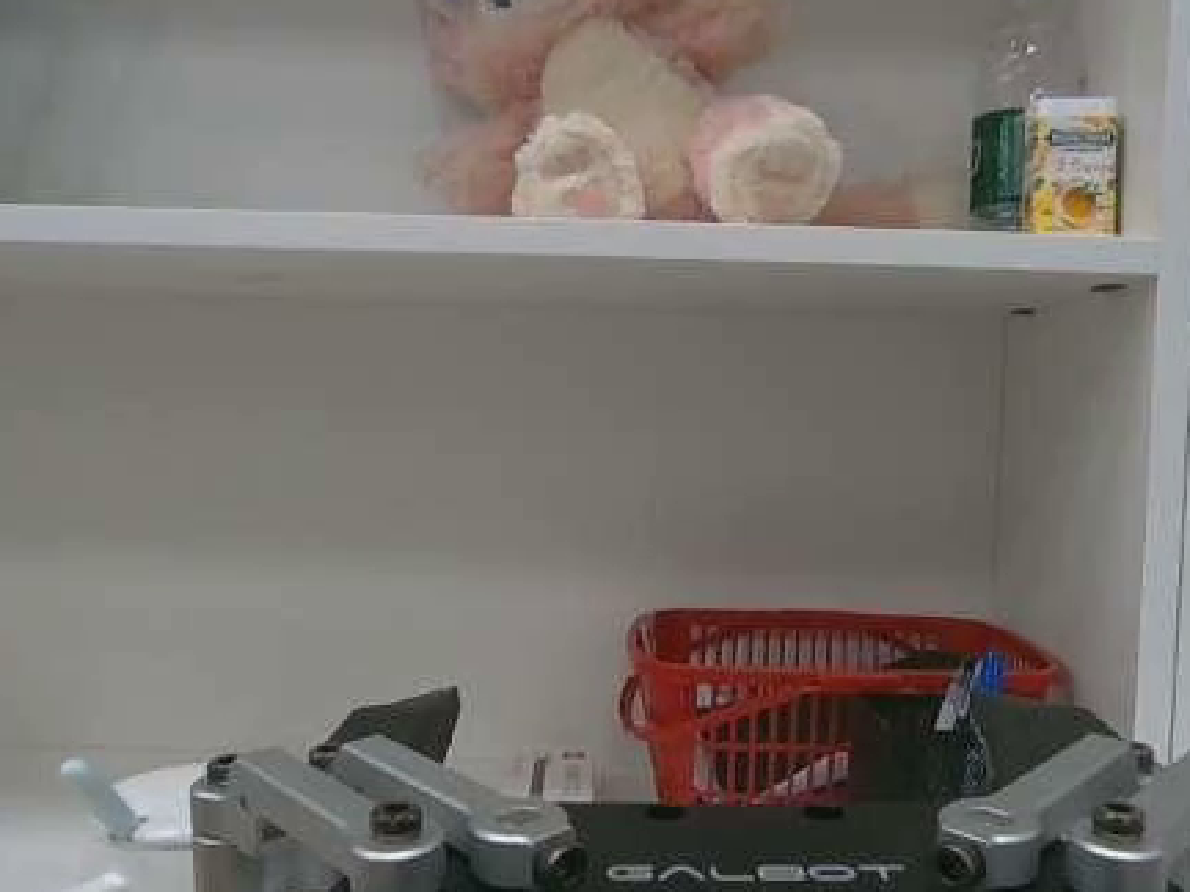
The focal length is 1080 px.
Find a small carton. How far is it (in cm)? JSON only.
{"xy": [1072, 130], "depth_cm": 56.3}
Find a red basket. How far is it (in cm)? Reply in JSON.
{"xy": [736, 695], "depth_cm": 59.5}
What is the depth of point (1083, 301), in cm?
62.0
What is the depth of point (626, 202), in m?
0.573
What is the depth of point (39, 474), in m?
0.760
